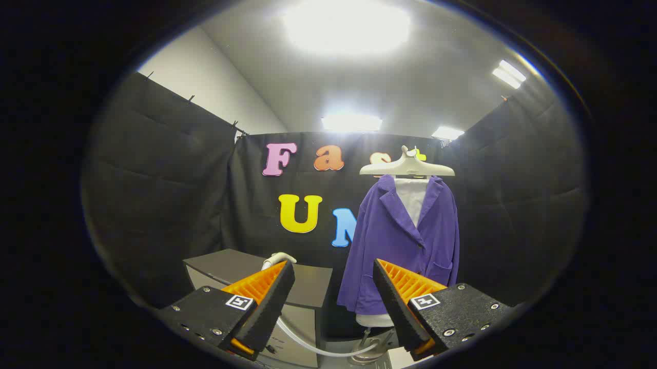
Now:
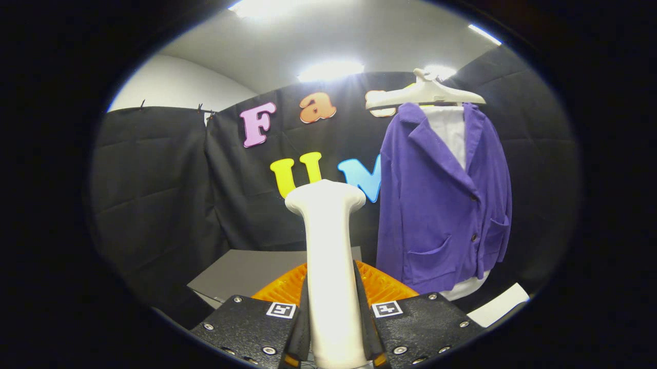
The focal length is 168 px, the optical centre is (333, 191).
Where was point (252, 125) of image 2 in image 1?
[274, 158]
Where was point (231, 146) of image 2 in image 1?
[251, 169]
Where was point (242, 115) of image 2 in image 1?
[268, 146]
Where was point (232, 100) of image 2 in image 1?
[263, 128]
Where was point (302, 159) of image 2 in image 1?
[306, 198]
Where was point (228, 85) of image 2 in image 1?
[263, 111]
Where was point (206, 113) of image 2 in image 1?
[238, 131]
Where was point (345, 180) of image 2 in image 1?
[336, 224]
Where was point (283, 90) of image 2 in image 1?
[306, 134]
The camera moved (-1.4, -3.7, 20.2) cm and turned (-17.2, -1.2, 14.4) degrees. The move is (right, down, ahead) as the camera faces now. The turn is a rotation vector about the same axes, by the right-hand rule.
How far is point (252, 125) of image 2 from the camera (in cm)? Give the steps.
Match in image 1: (274, 158)
Lens distortion: too large to triangulate
Depth ≈ 91.2 cm
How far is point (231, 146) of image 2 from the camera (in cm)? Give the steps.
Match in image 1: (251, 169)
Lens distortion: too large to triangulate
Depth ≈ 90.7 cm
